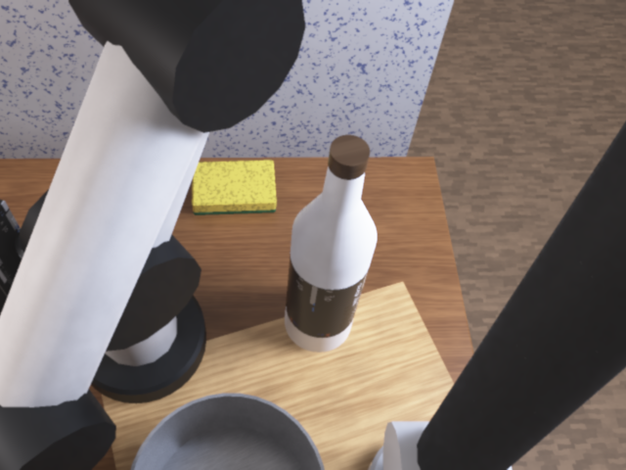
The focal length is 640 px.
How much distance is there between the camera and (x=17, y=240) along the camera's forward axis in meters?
0.609

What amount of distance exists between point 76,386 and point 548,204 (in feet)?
5.982

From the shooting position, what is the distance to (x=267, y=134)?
1009 mm

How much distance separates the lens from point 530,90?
7.566 feet

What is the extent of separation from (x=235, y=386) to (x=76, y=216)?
326 millimetres

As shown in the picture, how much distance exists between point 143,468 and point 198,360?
13.5 centimetres

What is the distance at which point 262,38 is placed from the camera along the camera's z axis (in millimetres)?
396

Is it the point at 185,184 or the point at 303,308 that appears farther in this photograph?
the point at 303,308

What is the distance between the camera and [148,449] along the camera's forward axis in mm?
563

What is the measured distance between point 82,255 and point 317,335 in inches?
12.13

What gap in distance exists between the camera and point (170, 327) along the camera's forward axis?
2.106 ft

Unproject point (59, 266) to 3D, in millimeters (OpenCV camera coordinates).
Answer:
(-172, 22, 426)

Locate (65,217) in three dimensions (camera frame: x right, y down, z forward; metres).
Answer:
(-0.165, -0.011, 0.420)

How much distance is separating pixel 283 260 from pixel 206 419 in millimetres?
223

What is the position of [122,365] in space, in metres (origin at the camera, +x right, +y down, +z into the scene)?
(-0.195, 0.134, 0.649)

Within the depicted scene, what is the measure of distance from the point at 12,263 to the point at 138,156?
0.304 meters

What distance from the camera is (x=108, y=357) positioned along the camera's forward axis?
652mm

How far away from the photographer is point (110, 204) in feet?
1.360

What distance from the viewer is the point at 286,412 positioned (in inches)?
22.67
